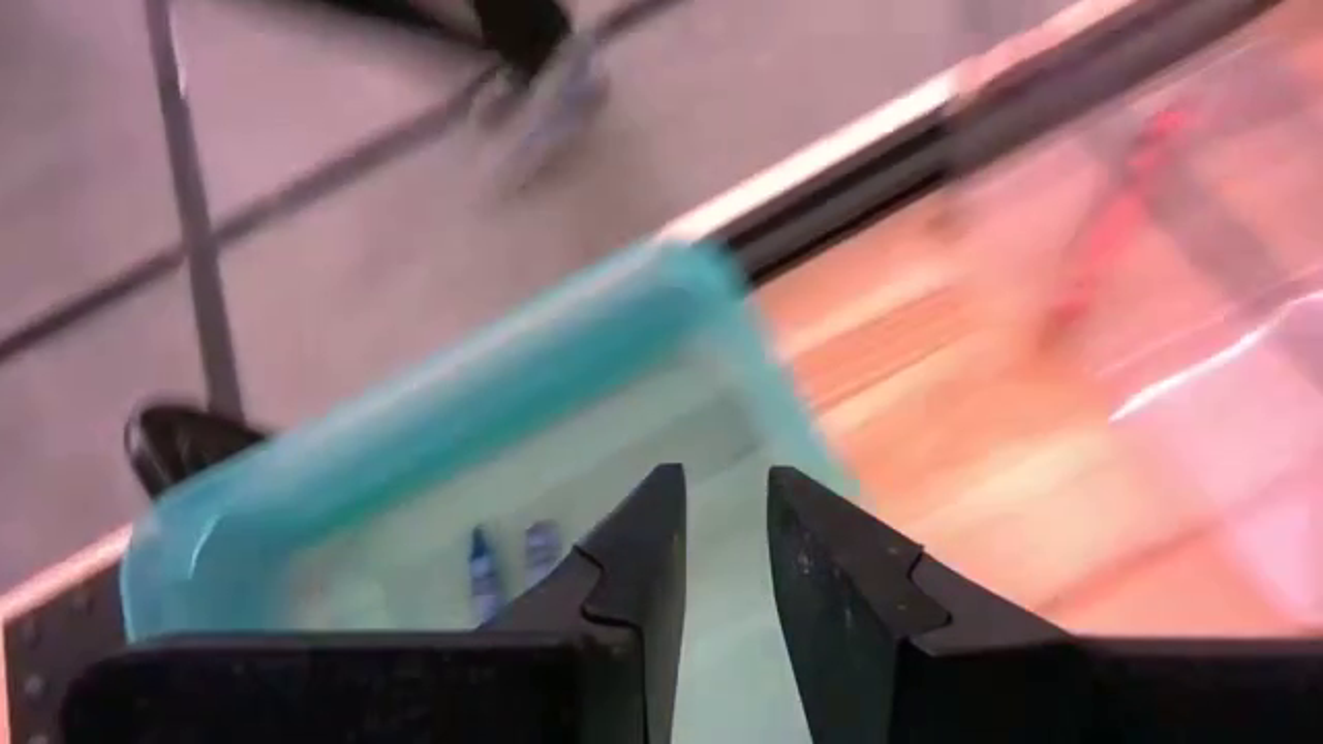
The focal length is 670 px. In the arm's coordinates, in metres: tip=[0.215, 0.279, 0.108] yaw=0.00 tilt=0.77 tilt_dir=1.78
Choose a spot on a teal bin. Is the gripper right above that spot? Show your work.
Teal bin: pixel (623, 381)
Spot straight below the gripper: (772, 574)
Error right in the picture ≈ -0.050 m
Error up in the picture ≈ 0.069 m
Picture right, in the arm's axes = (cos(yaw), sin(yaw)) = (cos(0.00), sin(0.00)) = (1.000, 0.000)
Picture up, in the arm's axes = (-sin(yaw), cos(yaw)) = (0.000, 1.000)
Move = error right * picture right + error up * picture up = -0.050 * (1.000, 0.000) + 0.069 * (0.000, 1.000) = (-0.050, 0.069) m
Target = tip + move = (0.215, 0.279) + (-0.050, 0.069) = (0.165, 0.348) m
Length of the move = sqrt((-0.050)^2 + 0.069^2) = 0.085 m
Lined up (within 0.02 m)? 0.085 >= 0.02, so no
